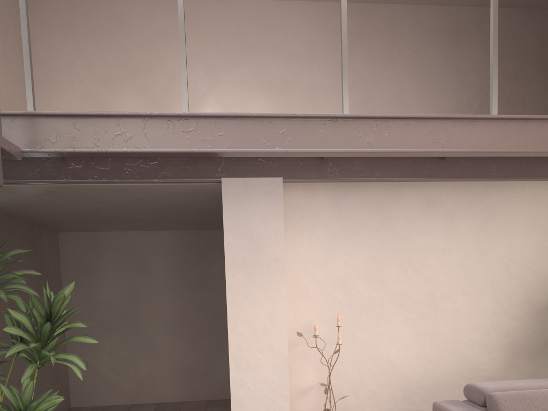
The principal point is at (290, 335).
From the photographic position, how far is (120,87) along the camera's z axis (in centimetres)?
489

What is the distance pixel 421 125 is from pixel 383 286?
3.73 feet

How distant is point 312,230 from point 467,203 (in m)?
1.16

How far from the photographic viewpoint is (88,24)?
15.8ft

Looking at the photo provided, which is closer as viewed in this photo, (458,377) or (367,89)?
(458,377)

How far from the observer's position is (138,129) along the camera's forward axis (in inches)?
101

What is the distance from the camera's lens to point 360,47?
201 inches

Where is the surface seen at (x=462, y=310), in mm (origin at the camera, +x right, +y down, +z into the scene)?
(1269, -185, 3587)

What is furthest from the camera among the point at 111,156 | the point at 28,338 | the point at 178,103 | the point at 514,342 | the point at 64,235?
the point at 64,235

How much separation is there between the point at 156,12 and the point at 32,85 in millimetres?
3073

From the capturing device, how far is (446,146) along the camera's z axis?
2752mm

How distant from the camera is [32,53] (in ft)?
15.7

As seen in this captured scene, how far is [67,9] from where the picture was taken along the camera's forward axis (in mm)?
4777

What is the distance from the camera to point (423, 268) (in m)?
3.53

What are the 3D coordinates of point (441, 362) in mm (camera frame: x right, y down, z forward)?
(1124, 204, 3604)

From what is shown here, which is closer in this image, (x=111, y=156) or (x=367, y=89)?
(x=111, y=156)

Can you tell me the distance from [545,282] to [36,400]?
3589 mm

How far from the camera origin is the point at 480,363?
3639mm

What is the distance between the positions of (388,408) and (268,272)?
53.0 inches

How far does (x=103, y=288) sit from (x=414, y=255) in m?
3.71

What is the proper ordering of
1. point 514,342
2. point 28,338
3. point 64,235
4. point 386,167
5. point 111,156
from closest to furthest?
1. point 111,156
2. point 28,338
3. point 386,167
4. point 514,342
5. point 64,235

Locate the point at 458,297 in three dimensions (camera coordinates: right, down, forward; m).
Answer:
(1.24, -0.27, 3.57)
